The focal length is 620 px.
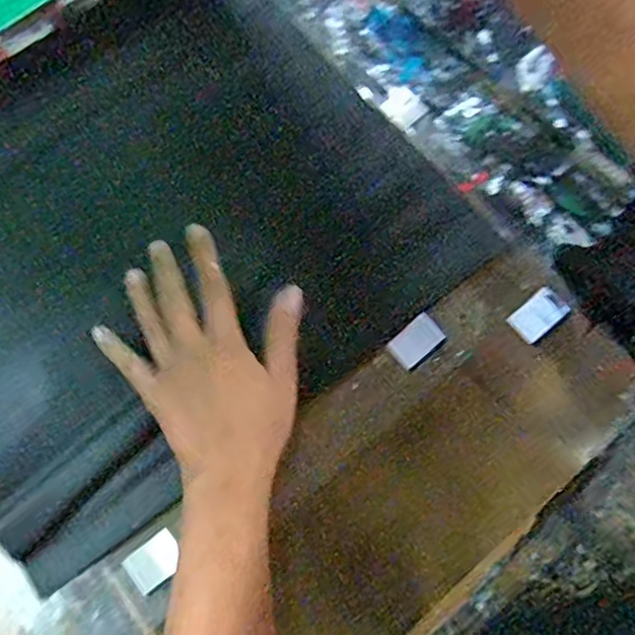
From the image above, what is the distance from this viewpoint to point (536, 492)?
1.540ft

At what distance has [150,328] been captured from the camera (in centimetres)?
44.3

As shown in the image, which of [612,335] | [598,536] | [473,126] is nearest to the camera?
[598,536]

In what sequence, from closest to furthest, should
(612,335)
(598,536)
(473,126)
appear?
(598,536) → (612,335) → (473,126)

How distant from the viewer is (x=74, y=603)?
44.8 cm

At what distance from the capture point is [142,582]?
0.442 metres

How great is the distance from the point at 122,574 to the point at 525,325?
0.360 metres

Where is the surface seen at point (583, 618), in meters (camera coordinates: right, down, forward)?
(0.178, 0.201, 0.416)

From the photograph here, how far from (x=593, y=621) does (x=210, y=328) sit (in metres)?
0.322

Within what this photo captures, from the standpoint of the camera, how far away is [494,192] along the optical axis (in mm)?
529

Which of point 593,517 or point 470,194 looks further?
point 470,194

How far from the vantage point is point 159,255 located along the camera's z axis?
0.463m

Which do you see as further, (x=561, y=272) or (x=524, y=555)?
(x=561, y=272)

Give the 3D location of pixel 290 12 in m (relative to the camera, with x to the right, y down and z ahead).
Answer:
(-0.025, -0.288, 0.587)

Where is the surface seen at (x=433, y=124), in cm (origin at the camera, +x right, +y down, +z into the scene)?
(10.3, -17.1, 55.0)

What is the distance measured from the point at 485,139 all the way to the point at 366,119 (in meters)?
0.107

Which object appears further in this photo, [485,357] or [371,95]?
[371,95]

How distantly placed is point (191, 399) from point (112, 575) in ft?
0.496

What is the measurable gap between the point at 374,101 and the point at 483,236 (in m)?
0.159

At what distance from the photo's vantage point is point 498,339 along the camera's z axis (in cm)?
50.0

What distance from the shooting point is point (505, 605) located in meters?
0.434

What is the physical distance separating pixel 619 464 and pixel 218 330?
312 millimetres

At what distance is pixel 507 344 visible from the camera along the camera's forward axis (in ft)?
1.635
